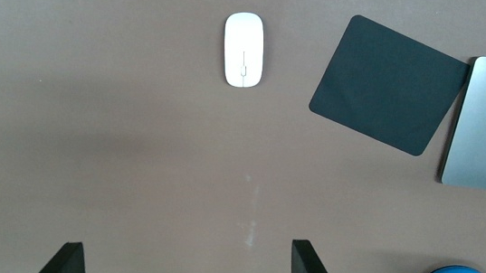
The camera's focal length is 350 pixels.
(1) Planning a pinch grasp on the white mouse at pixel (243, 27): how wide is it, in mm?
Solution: 57mm
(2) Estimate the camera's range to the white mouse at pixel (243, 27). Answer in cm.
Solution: 52.0cm
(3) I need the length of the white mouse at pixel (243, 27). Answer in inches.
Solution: 4.4in
